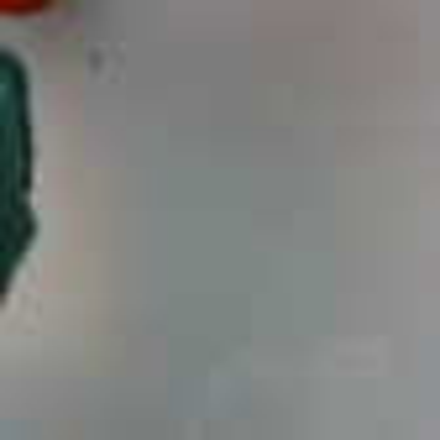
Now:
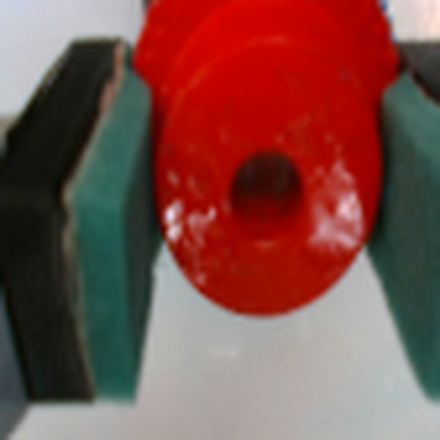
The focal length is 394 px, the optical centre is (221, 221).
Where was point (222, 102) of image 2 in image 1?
out of view
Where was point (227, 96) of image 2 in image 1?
out of view
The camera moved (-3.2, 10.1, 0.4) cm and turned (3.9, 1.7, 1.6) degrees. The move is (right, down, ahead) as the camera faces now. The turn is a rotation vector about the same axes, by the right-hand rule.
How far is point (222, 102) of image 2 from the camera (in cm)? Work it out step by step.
In image 1: out of view, so can't triangulate
Estimated depth ≈ 8.0 cm
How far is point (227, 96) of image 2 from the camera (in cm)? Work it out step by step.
In image 1: out of view, so can't triangulate
Estimated depth ≈ 8.0 cm
